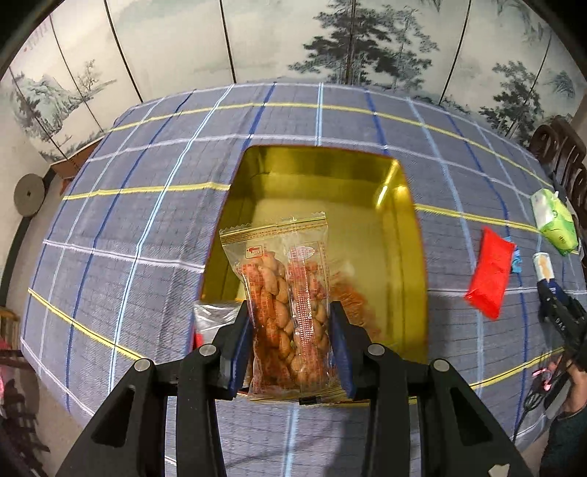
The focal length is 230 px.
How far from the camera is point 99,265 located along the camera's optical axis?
0.734ft

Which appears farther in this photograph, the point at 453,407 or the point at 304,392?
the point at 304,392

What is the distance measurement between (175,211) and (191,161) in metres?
0.092

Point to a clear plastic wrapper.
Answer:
[212, 315]

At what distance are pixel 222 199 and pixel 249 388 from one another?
0.706 feet

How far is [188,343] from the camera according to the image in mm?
186

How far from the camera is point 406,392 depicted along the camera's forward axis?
0.176ft

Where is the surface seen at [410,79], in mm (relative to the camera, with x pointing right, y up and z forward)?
(509, 735, 666)

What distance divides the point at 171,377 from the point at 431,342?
219 mm

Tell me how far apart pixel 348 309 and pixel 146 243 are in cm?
23.9

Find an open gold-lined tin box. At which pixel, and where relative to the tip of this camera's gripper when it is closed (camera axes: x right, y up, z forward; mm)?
[367, 219], offset (83, 68, 111)

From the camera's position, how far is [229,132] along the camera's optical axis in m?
0.321

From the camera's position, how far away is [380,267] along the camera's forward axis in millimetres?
217

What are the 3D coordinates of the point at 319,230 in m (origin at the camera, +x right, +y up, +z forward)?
(0.014, 0.010, 0.121)

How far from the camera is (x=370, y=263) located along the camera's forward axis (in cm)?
21.9

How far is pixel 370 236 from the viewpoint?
23.2 cm

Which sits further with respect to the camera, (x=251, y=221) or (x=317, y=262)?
(x=251, y=221)

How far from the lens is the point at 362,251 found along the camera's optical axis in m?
0.225

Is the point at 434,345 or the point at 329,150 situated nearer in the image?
the point at 434,345
